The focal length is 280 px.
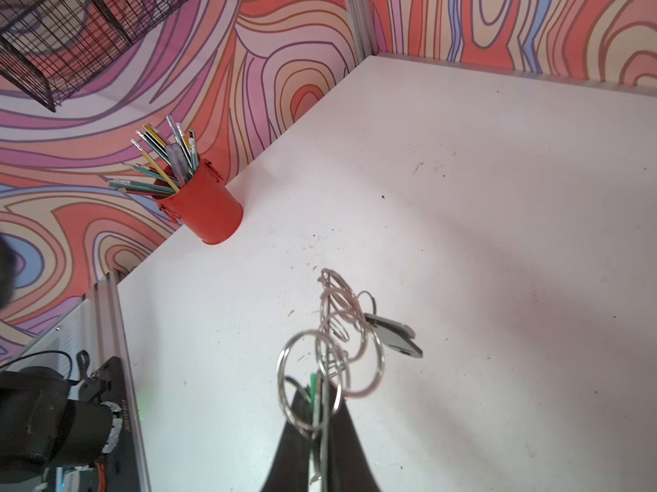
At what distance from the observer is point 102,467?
0.313m

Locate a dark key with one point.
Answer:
[393,337]

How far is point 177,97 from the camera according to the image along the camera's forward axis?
1.593 feet

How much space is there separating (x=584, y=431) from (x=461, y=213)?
0.215 metres

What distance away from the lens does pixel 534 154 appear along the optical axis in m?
0.359

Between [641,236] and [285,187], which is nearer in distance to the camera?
[641,236]

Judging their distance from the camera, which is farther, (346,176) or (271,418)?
(346,176)

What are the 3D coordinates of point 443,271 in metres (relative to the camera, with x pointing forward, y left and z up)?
(0.319, -0.129, -0.027)

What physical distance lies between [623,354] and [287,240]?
367 millimetres

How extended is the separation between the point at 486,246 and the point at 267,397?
29.3 centimetres

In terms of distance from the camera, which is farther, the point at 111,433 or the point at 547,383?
the point at 111,433

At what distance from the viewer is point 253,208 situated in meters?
0.492

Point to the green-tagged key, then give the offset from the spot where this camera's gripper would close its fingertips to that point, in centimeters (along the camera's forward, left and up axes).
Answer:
(313,383), offset (-0.5, 0.1, 0.9)

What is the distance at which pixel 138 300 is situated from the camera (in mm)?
468

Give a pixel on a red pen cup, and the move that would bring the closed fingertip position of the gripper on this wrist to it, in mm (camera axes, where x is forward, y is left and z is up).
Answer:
[207,208], offset (329, 187, 105)

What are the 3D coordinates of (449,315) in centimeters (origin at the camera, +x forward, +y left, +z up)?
(29.2, -12.5, -6.7)

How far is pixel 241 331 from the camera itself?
1.199ft

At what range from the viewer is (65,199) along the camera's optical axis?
44.8 cm

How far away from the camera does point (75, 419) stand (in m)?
0.296

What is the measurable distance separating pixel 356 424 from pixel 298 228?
0.258 metres
